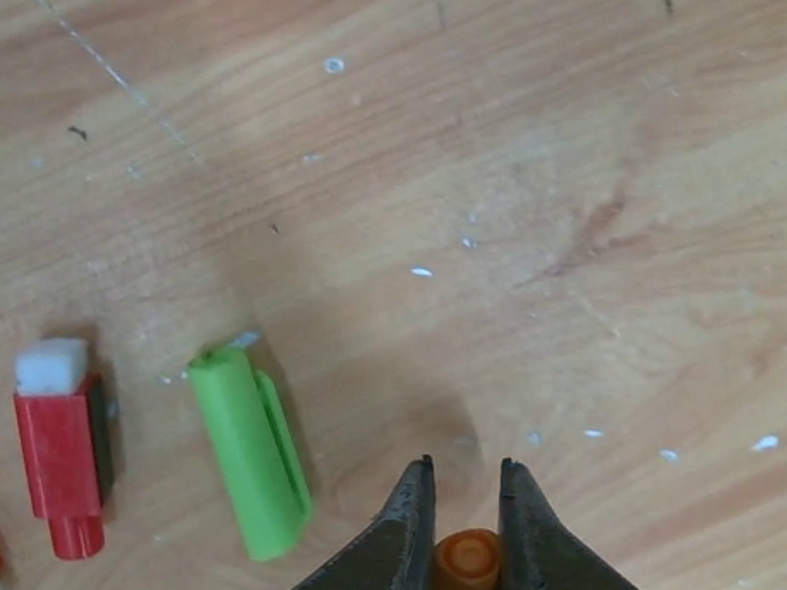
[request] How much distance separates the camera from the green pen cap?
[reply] 5.5 inches.
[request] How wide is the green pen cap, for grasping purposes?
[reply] 0.6 inches.
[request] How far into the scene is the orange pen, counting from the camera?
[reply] 4.9 inches.
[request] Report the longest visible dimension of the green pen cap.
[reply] 1.7 inches.
